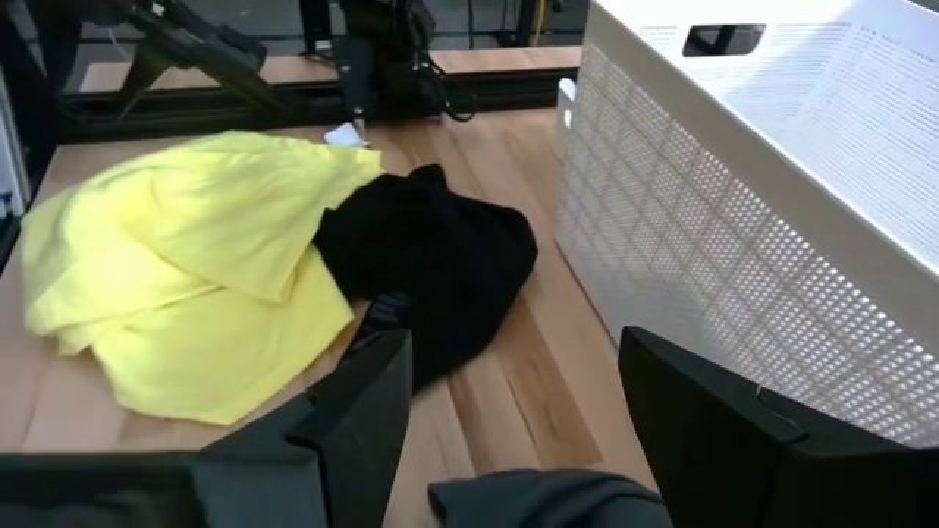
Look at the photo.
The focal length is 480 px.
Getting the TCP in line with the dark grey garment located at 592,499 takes 5 cm right and 16 cm down.
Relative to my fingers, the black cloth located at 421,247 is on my left.
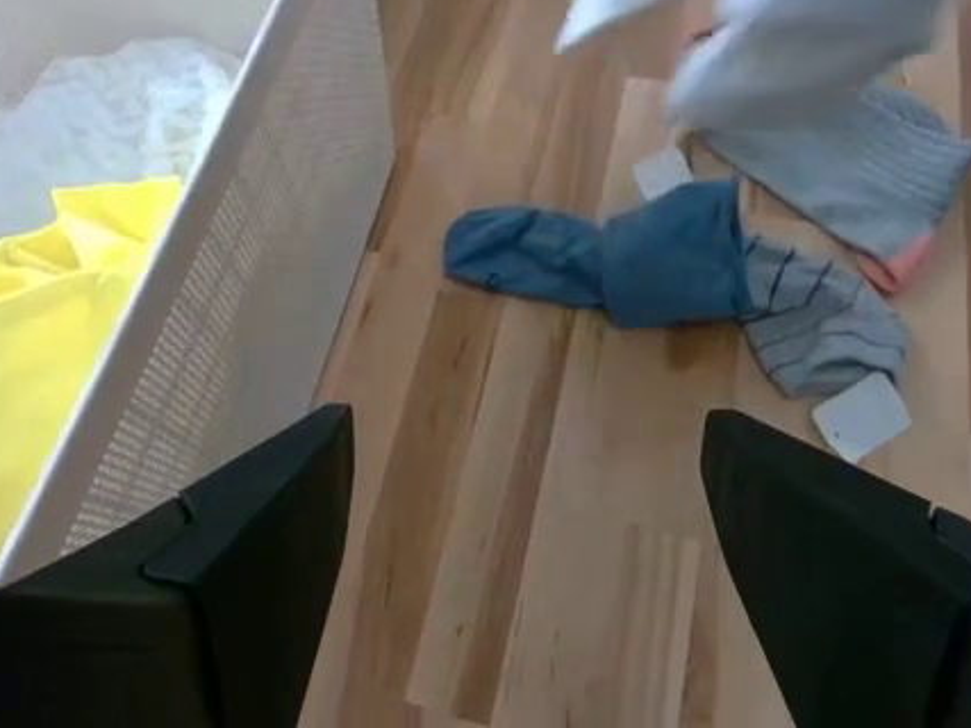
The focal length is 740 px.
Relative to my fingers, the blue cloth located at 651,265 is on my right.
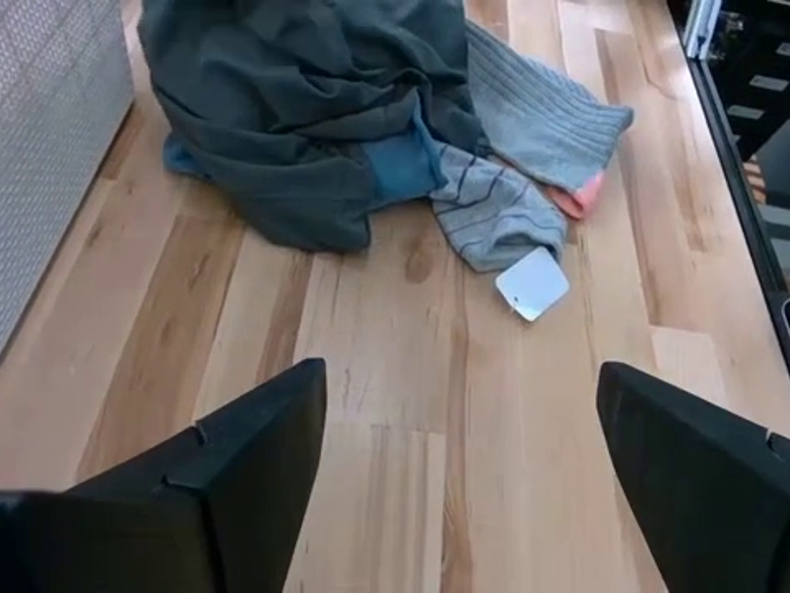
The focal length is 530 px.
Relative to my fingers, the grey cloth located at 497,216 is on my right.
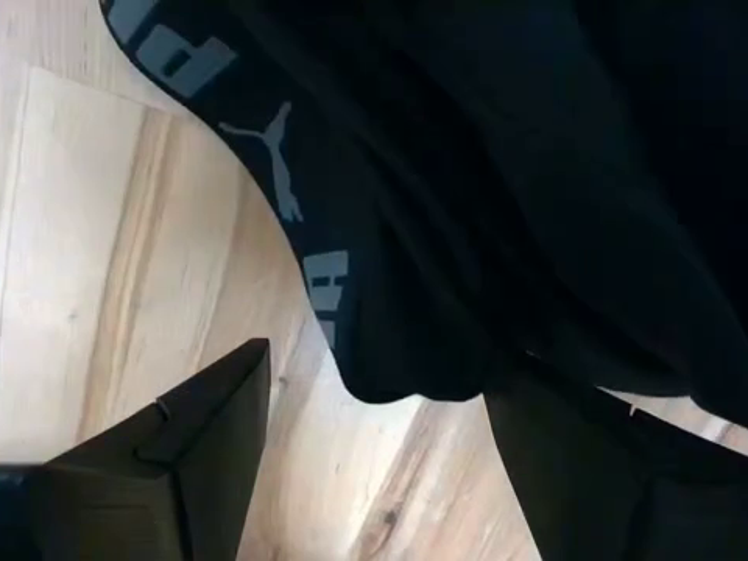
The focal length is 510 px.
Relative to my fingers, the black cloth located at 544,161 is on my right.
